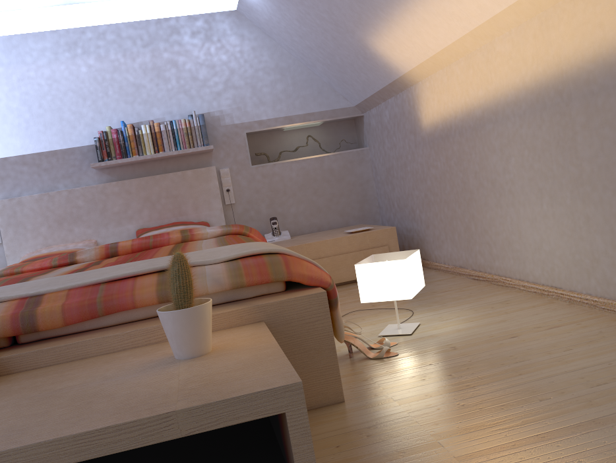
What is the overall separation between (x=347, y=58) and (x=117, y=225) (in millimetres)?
2138

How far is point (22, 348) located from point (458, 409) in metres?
1.28

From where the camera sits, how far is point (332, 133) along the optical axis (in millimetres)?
5211

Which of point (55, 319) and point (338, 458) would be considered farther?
point (55, 319)

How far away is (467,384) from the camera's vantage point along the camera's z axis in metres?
1.82

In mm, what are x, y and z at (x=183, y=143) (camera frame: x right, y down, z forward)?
(-959, -673, 4483)

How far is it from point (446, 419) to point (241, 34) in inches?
153

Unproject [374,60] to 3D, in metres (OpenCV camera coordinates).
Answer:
(0.44, -1.13, 3.88)

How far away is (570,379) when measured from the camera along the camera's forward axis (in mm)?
1720

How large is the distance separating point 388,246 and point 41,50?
3003mm

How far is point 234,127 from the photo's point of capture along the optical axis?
4.75 metres

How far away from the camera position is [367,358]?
2.26 m

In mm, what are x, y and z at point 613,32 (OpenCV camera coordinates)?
(1075, -698, 2062)

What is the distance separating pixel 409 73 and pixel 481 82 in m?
0.79

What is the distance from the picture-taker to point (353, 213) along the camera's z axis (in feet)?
16.3

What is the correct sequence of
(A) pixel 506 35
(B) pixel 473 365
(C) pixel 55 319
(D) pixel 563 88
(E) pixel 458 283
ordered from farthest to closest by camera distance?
(E) pixel 458 283 > (A) pixel 506 35 > (D) pixel 563 88 > (B) pixel 473 365 > (C) pixel 55 319

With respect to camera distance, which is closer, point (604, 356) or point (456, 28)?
point (604, 356)

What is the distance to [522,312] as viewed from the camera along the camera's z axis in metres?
2.54

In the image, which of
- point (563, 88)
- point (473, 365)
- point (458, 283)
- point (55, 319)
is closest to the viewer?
point (55, 319)

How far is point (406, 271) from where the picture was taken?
2.40 meters

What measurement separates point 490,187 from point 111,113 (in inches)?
117

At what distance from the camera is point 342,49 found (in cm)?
406

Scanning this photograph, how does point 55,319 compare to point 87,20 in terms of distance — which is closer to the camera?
point 55,319
